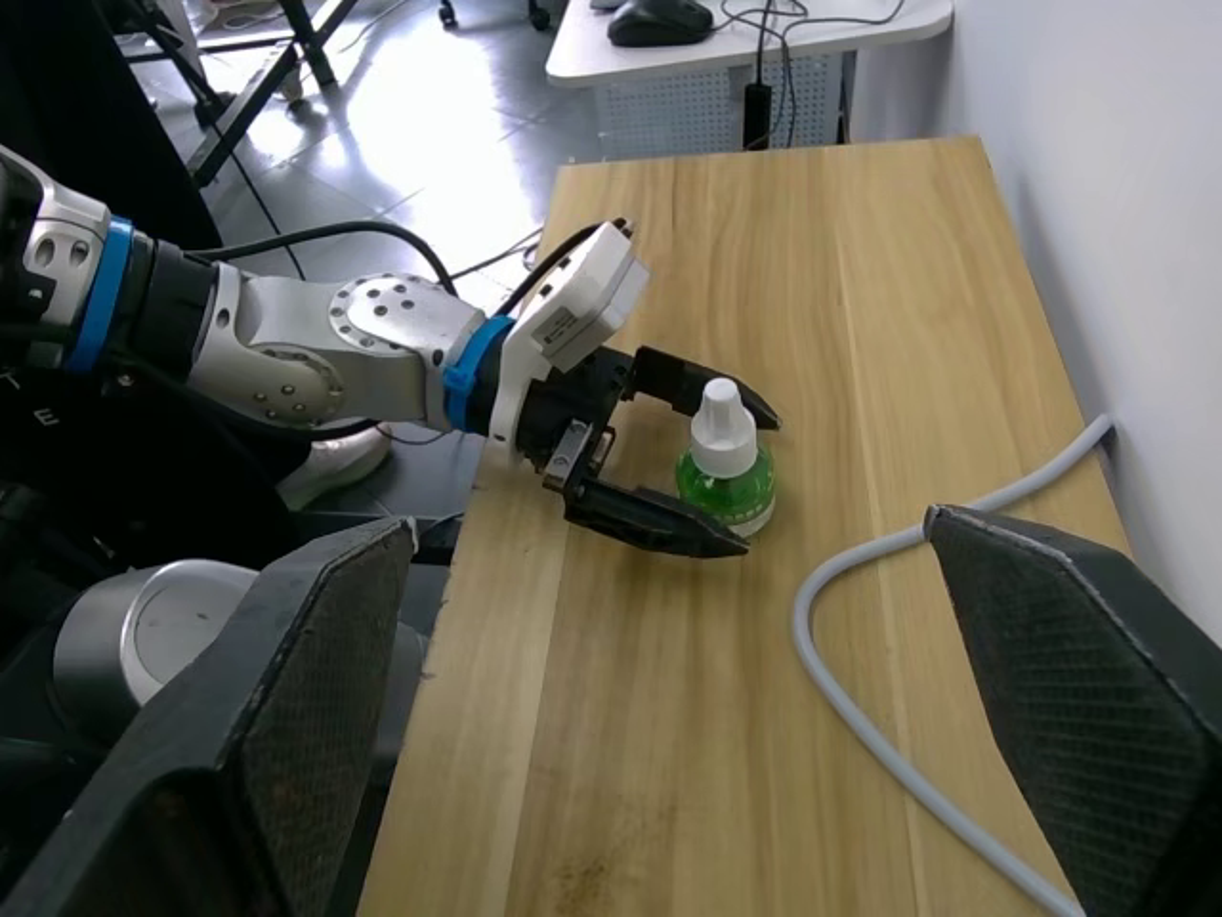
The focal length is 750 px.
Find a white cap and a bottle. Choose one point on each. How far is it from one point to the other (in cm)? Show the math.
White cap: pixel (722, 425), depth ≈ 31.4 cm
Bottle: pixel (722, 476), depth ≈ 32.6 cm
Difference across the image ≈ 2.2 cm
Depth difference = 32.6 - 31.4 = 1.2 cm
Distance = sqrt(difference across the image^2 + depth difference^2) = sqrt(2.2^2 + 1.2^2) = 2.5 cm
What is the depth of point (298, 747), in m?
0.067
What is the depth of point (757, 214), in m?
0.495
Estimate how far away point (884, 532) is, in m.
0.337
